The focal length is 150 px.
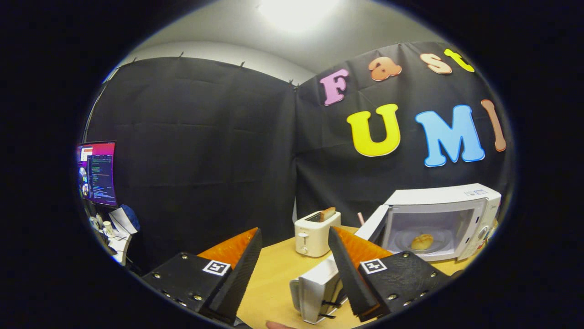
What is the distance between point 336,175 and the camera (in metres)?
0.861

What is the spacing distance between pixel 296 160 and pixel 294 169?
0.255 feet

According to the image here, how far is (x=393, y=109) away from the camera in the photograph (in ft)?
1.925

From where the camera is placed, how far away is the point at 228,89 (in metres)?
0.803

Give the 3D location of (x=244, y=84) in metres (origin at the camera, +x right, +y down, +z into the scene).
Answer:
(-0.378, -0.721, 0.882)

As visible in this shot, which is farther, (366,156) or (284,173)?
(284,173)

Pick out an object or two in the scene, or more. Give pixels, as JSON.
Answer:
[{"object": "bun", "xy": [422, 241]}, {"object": "microwave", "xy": [440, 219]}]

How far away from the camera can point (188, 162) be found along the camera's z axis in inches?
25.27

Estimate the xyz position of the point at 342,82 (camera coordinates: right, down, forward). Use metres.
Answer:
(0.323, -0.701, 0.827)

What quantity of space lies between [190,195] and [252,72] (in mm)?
1115

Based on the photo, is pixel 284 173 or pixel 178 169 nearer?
pixel 178 169

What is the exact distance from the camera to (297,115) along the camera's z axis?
3.683 ft

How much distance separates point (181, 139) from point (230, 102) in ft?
1.361

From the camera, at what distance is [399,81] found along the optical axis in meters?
0.525

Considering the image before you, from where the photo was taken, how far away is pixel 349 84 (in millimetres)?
787

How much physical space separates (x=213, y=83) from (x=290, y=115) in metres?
0.665

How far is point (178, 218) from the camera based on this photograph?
0.571 meters

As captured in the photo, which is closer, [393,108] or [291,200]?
[393,108]
